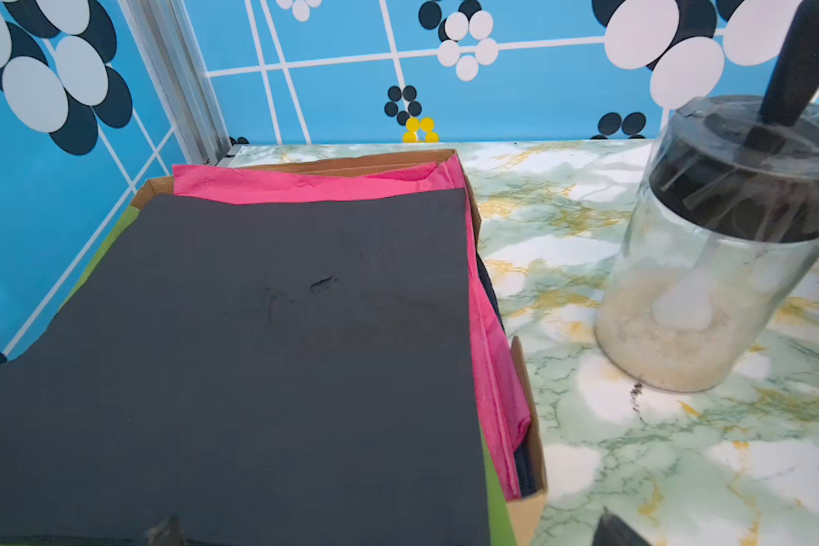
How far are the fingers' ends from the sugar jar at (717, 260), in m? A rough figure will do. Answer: 0.15 m from the fingertips.
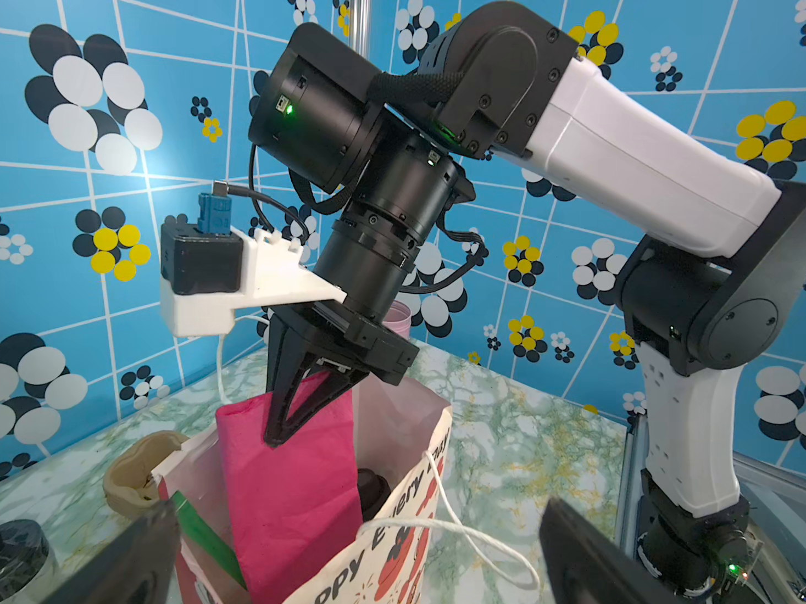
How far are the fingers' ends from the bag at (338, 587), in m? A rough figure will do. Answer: 0.15 m from the fingertips.
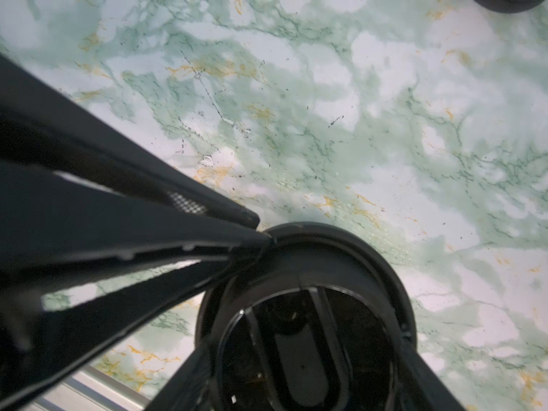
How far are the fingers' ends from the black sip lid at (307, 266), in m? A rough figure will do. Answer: 0.03 m from the fingertips.
